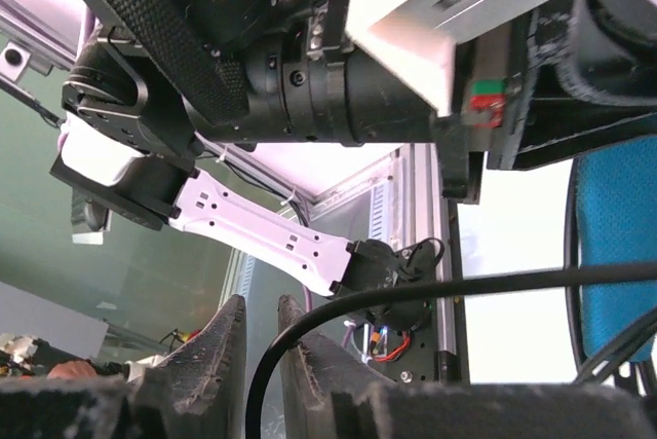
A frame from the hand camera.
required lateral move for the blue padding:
right
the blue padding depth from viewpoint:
185 millimeters
